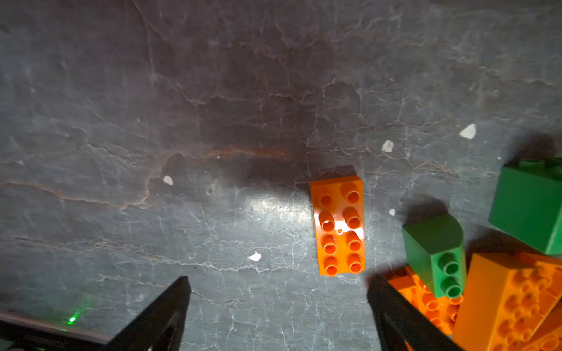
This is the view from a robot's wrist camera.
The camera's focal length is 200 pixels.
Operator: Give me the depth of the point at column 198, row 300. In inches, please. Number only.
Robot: 6.3
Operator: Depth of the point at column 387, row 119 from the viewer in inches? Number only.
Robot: 4.7
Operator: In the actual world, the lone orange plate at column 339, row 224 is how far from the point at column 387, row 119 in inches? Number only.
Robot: 2.7
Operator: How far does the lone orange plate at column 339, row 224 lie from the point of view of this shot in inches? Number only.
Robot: 5.1
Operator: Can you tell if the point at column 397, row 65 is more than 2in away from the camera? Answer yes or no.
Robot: yes
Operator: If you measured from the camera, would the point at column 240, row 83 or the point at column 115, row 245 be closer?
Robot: point at column 240, row 83
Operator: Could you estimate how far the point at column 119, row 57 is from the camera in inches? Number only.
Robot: 4.4
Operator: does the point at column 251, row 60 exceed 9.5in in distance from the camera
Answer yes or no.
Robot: no
